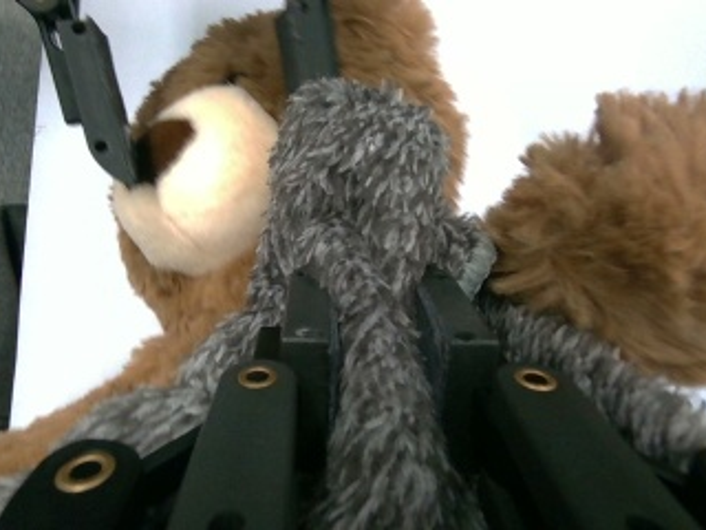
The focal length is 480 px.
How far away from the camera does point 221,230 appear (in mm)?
134

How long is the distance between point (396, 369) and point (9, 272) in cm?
33.0

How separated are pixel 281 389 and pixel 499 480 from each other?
31 millimetres

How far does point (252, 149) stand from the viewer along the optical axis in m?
0.134

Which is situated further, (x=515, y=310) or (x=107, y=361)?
(x=107, y=361)

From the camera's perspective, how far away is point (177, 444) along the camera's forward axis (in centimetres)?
6.4

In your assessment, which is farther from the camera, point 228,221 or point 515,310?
point 228,221

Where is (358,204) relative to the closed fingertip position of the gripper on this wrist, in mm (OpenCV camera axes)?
(0, -18, -19)

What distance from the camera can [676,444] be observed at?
0.073 meters

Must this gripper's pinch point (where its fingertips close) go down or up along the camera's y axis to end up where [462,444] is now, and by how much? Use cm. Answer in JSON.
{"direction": "down", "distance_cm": 2.1}

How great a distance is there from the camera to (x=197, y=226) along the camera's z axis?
13.1 cm

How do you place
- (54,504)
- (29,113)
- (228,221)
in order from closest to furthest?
1. (54,504)
2. (228,221)
3. (29,113)

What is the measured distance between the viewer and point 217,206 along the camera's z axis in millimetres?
130

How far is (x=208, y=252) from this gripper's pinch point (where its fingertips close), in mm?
50

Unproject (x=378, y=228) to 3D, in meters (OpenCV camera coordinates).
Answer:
(0.005, -0.007, 0.092)

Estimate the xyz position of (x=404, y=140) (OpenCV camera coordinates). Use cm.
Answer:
(1.0, -2.5, 9.6)

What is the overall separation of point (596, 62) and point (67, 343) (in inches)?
14.12

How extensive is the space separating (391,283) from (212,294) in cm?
7.2

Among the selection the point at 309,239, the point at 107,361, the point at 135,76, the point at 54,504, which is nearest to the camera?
the point at 54,504

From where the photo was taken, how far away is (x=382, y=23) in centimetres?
14.8

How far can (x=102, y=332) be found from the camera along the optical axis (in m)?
0.205

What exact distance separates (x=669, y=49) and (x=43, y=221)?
41.3cm

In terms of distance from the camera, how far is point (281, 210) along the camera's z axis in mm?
95

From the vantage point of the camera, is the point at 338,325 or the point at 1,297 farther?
the point at 1,297

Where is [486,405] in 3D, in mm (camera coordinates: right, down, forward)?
(18, 19, 68)

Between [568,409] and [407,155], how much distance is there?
0.179 ft

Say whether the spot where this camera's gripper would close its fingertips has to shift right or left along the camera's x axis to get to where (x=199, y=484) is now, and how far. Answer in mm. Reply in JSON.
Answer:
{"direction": "left", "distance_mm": 17}
